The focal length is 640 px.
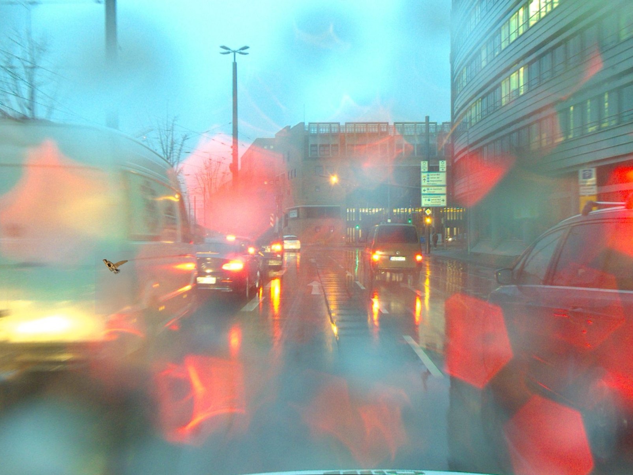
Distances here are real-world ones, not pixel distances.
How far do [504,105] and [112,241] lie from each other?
27979mm

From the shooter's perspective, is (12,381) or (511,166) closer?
(12,381)

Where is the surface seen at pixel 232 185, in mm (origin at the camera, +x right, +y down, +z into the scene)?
(-3834, -2271, 29420)

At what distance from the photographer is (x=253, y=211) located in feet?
96.6

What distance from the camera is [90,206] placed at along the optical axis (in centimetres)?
603

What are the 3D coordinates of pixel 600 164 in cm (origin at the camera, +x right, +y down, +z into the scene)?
(1037, -255, 2293)

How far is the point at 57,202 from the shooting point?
236 inches

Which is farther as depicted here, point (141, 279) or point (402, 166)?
point (402, 166)

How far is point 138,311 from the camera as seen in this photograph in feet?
20.0

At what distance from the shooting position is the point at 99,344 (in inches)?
235

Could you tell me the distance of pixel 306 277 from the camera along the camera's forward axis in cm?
2923

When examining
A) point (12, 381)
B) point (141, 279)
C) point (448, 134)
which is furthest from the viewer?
point (448, 134)

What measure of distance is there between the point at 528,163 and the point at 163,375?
2808cm

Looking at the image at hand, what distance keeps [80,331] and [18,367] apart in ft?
1.96

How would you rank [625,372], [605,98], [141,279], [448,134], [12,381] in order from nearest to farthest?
[625,372] → [12,381] → [141,279] → [605,98] → [448,134]

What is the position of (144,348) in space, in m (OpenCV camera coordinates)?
(-1.63, 1.00, 6.11)

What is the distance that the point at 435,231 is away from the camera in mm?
55867

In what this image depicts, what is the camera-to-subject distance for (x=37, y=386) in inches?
232

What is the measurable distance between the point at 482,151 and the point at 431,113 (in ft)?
80.4

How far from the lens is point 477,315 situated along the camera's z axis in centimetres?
3172

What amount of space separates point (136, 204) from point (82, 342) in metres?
1.39

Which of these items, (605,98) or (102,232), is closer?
(102,232)

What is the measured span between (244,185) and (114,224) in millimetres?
23546
